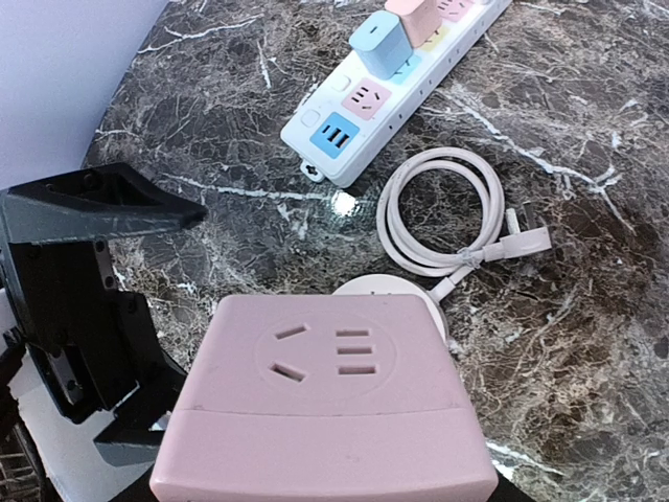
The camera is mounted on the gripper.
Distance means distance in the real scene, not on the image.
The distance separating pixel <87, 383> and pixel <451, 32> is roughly 0.362 meters.
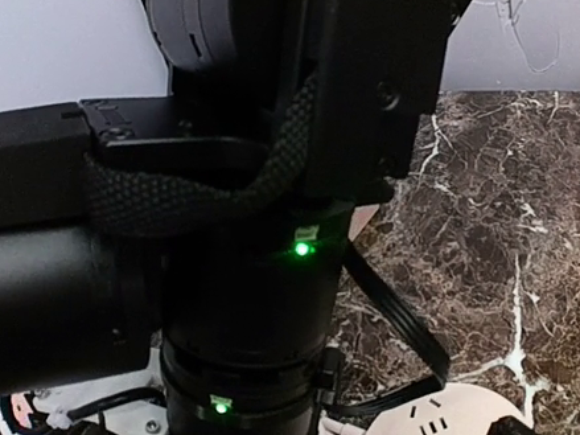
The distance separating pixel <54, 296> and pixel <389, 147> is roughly 0.077 meters.
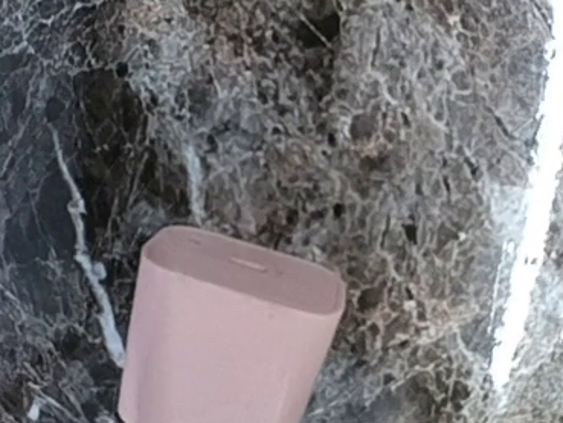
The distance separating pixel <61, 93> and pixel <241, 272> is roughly 0.063 meters.
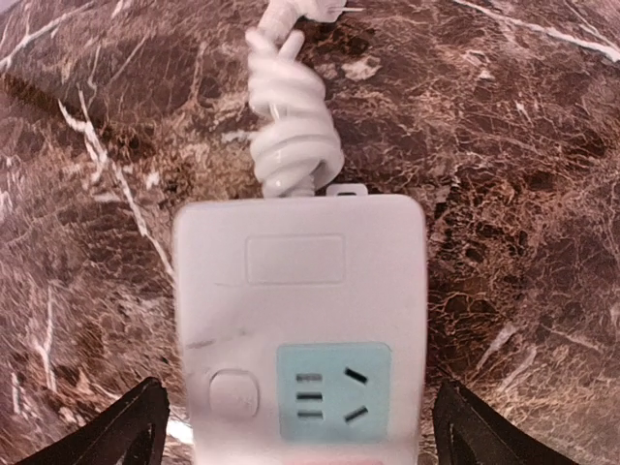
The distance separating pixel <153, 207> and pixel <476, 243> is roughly 0.142 meters.
